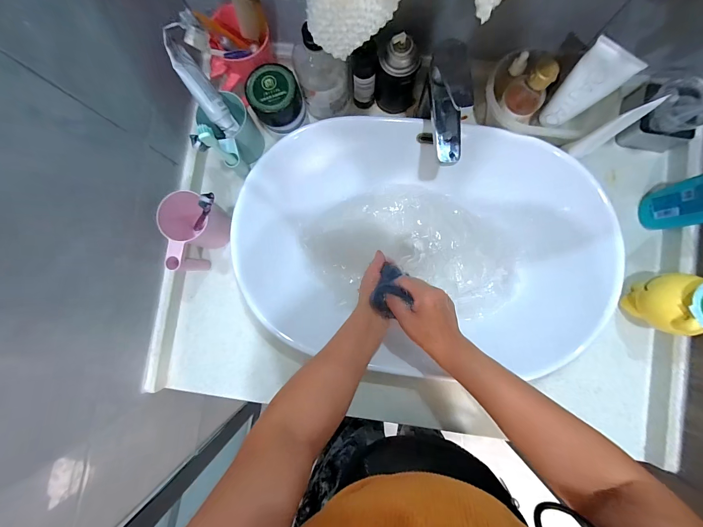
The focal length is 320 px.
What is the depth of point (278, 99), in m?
0.45
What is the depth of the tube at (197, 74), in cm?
44.0
